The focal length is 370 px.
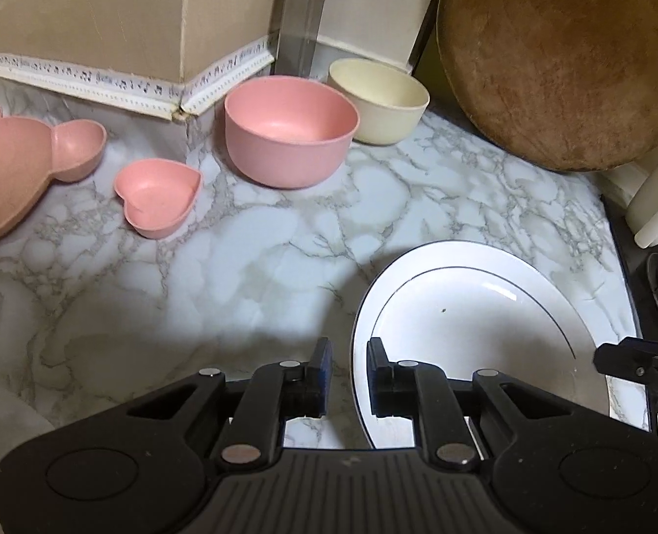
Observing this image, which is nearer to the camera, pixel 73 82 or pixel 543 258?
pixel 73 82

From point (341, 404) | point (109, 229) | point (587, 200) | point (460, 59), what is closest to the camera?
point (341, 404)

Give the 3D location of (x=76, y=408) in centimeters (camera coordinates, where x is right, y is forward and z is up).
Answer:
(-14.9, 16.6, -8.3)

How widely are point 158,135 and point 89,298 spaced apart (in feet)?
0.469

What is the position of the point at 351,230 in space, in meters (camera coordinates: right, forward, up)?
(0.018, 0.294, 0.029)

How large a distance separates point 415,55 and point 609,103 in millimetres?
267

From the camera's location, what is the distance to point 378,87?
395mm

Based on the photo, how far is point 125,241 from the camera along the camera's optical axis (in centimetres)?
24.0

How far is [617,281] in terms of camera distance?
0.349 m

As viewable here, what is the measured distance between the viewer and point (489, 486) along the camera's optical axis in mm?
49

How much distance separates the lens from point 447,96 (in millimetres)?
468

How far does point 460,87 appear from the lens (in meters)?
0.393

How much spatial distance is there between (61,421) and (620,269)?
1.893 feet

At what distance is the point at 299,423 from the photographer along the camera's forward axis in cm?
19.6

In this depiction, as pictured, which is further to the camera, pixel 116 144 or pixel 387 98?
pixel 387 98

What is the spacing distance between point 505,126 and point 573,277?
219 millimetres

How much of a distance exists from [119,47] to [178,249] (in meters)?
0.181

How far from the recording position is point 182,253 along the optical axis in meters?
0.246

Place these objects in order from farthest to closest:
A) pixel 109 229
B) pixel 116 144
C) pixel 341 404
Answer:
pixel 116 144 > pixel 109 229 > pixel 341 404

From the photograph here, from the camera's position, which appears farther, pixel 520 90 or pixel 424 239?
pixel 520 90

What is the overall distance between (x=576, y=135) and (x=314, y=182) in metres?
0.373

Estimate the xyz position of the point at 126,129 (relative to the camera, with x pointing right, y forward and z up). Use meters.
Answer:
(-0.179, 0.271, 0.119)

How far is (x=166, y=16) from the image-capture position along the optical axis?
198 mm
